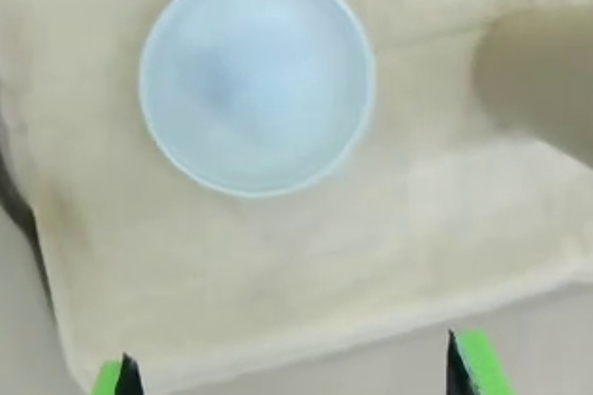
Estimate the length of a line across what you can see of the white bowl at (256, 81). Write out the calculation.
Real size ≈ 12.8 cm
Opposite edges: (140, 81), (373, 81)
Size in pixels = 373 − 140 = 233 px
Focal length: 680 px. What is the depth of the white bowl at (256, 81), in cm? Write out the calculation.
Distance from the camera = focal length × real size / size in pixels = 680 × 12.8 / 233 = 37.4 cm
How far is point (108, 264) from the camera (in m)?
0.391
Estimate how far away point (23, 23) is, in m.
0.366
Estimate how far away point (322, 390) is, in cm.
43.7
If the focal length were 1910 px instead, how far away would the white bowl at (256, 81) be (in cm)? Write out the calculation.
Distance from the camera = focal length × real size / size in pixels = 1910 × 12.8 / 233 = 104.9 cm
